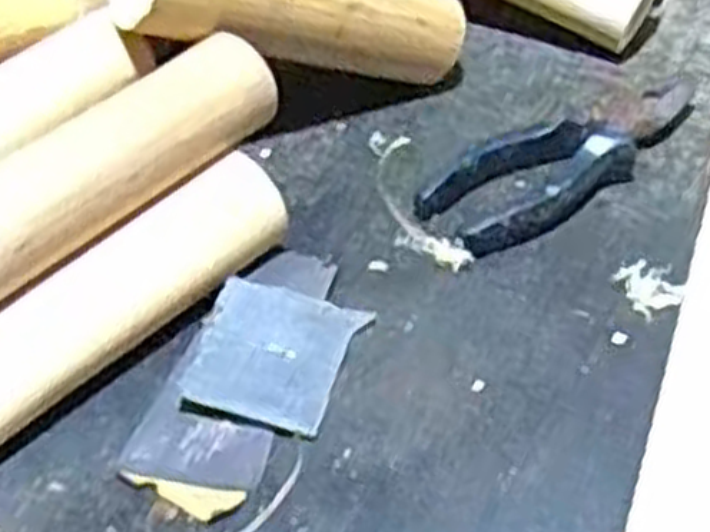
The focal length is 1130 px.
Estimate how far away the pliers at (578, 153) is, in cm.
55.1
